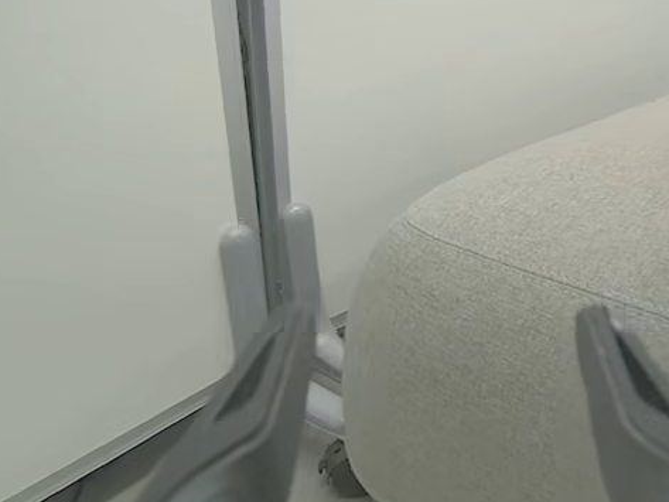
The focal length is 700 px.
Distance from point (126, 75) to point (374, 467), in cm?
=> 37.1
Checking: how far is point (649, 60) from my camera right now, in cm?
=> 125.5
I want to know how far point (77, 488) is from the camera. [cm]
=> 73.7
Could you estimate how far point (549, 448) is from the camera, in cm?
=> 37.5
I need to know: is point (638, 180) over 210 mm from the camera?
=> Yes.
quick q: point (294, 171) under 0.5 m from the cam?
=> No.
